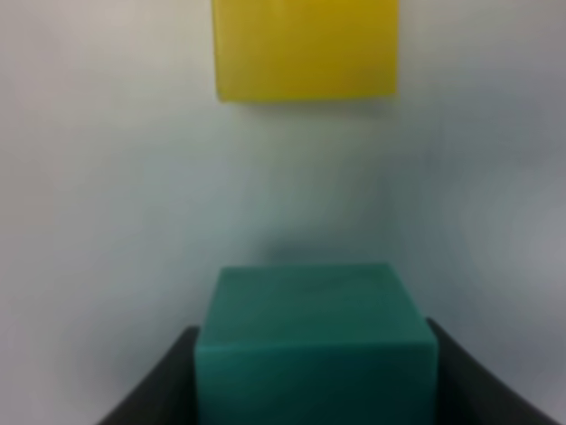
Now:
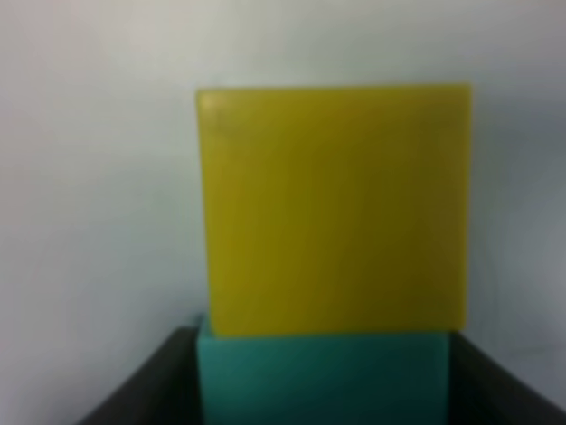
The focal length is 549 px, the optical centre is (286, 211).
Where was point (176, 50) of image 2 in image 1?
out of view
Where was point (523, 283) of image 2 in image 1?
[453, 122]
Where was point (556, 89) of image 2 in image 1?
out of view
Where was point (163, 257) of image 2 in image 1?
[177, 99]
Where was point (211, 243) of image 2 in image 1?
[223, 52]
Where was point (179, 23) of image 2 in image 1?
out of view
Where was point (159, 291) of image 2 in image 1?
[174, 128]
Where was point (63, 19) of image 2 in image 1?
out of view
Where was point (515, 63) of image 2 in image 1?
out of view
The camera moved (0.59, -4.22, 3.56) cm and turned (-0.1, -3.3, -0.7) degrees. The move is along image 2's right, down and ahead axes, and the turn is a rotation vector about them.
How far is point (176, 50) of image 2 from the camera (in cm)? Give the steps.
Match in image 1: out of view, so can't triangulate
Estimated depth: about 11.1 cm
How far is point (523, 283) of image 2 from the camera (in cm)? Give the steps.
Match in image 1: (453, 122)
Lens distortion: small
Corrected for the turn = (453, 122) rotated by (0.1, 3.3, 0.7) degrees = (489, 122)
Shift in y = 122 - 283 = -161 px
Pixels from centre = 122 - 211 = -89 px
Depth = (focal length * move down - pixels from centre * move ahead) / shift = (549 * (-4.22) - (-89) * 3.56) / (-161) = (-2316.78 - (-316.84)) / (-161) = -1999.94 / (-161) = 12.4 cm
